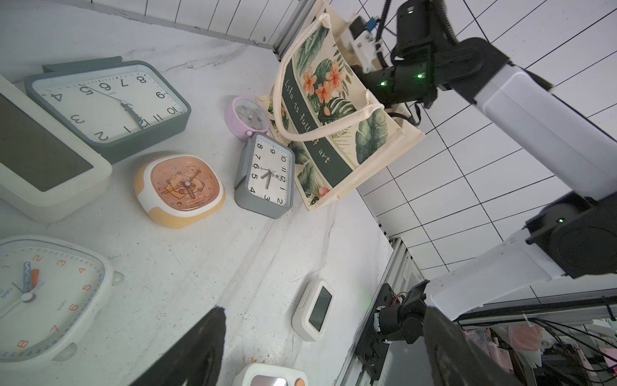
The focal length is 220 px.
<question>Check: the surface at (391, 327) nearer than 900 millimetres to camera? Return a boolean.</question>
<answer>true</answer>
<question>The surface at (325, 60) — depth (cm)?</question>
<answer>Roughly 37.1 centimetres from the viewpoint.</answer>
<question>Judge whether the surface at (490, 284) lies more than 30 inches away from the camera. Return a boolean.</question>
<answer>false</answer>
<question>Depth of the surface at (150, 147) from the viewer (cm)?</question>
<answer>Looks like 32.1 centimetres.</answer>
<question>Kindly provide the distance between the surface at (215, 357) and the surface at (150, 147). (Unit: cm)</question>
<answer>That's roughly 33.8 centimetres.</answer>
